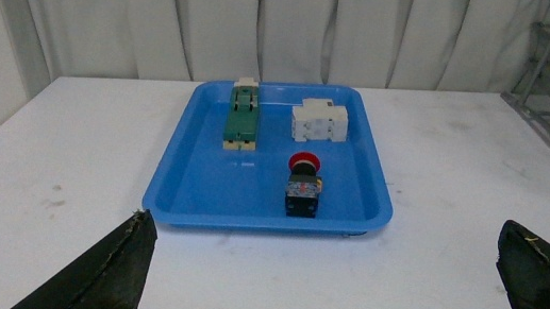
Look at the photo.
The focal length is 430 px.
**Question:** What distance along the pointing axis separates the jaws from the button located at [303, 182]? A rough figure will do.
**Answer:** Roughly 12 in ahead of the tips.

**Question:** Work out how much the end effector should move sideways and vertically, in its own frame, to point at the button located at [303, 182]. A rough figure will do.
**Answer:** It's 1 in to the right and 9 in down in the gripper's frame.

